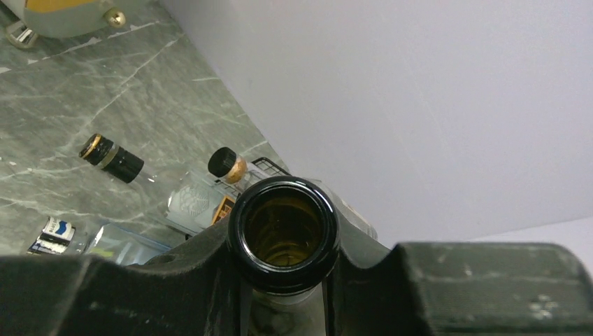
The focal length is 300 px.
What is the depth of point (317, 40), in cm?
48.5
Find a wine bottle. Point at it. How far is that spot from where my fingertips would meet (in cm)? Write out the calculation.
Where the fingertips would meet: pixel (290, 204), depth: about 14.9 cm
Wine bottle: pixel (184, 199), depth: about 33.0 cm
Forward = object depth - fingertip depth = 33.0 - 14.9 = 18.1 cm
Right of the fingertips: about -12.3 cm
Down from the fingertips: about 1.7 cm
Distance = sqrt(forward^2 + right^2 + down^2) = sqrt(18.1^2 + (-12.3)^2 + 1.7^2) = 21.9 cm
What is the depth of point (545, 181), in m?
0.51
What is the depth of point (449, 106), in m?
0.49
